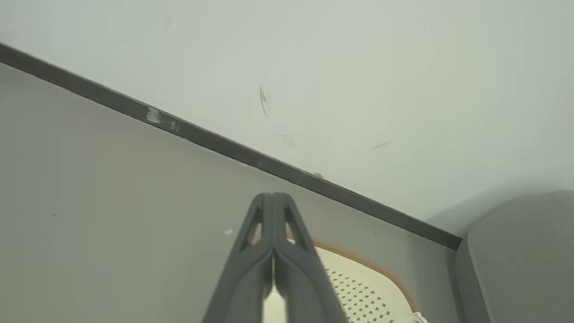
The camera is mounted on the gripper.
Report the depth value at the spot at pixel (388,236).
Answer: 773 millimeters
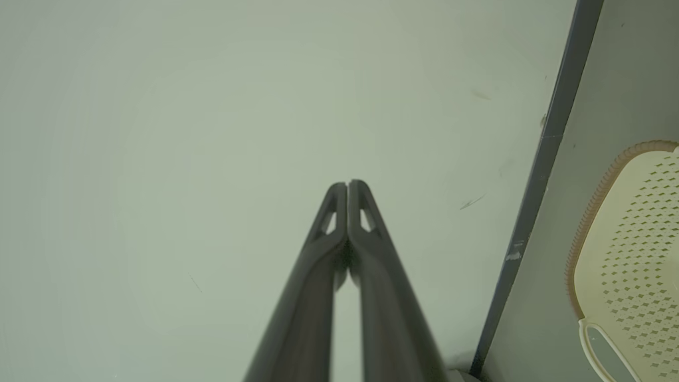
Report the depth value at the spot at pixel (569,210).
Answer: 658 millimeters
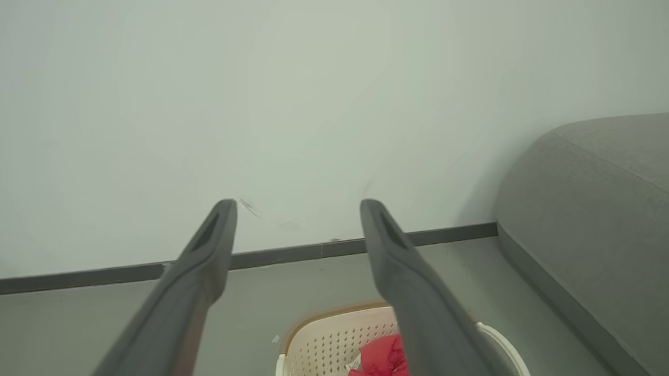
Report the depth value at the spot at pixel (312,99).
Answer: 543 millimeters
